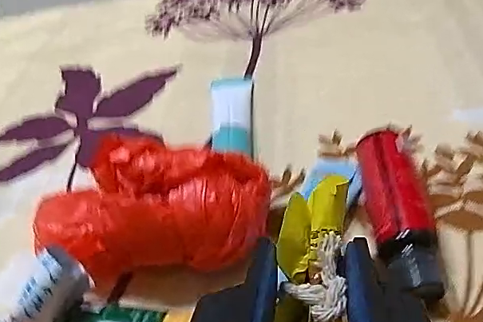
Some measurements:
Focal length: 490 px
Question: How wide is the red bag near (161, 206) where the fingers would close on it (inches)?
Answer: Best guess: 1.8 inches.

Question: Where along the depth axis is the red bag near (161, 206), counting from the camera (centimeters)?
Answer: I'd say 16.1 centimeters.

